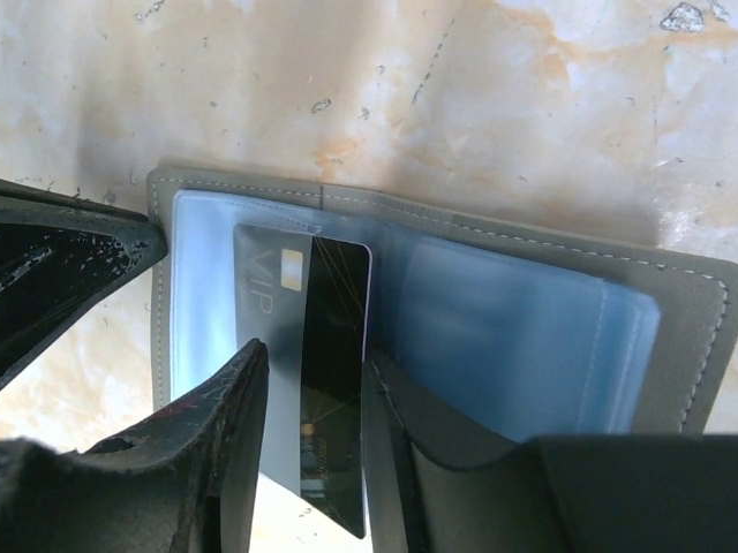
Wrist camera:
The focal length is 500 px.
(1) I'd like to know the distance between the soft card holder at (692,334) and the spot at (459,135). In cm, please. Format: JSON
Solution: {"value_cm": 7.5}
(2) What's the depth to the spot at (521,86) in cm? Format: JSON
Solution: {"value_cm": 12.6}
(3) what depth is the spot at (269,525) at
In cm, please. Format: JSON
Solution: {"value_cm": 18.7}
(4) Checking: how far is the soft card holder at (692,334) from my camera right now in cm? Format: JSON
Solution: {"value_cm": 12.6}
(5) How far into the scene is the spot at (459,135), counting from the camera in cm? Format: JSON
Solution: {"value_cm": 13.3}
(6) Guess how far the spot at (272,116) is from the lens. In cm, please. Format: JSON
Solution: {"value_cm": 14.4}
